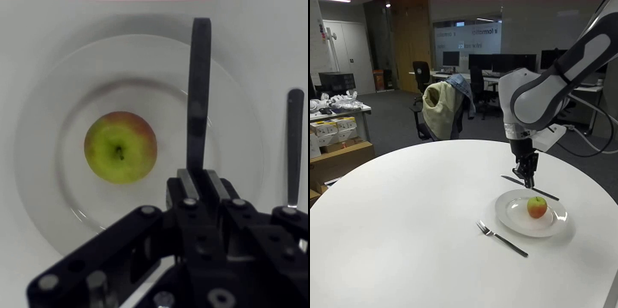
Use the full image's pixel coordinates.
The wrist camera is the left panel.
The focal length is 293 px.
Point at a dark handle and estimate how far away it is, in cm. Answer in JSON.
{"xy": [198, 81], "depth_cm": 16.3}
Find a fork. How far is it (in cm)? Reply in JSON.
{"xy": [294, 145], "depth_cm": 30.4}
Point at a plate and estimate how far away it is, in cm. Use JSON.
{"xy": [41, 150], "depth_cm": 31.1}
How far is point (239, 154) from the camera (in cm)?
29.7
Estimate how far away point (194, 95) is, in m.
0.164
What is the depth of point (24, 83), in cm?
32.5
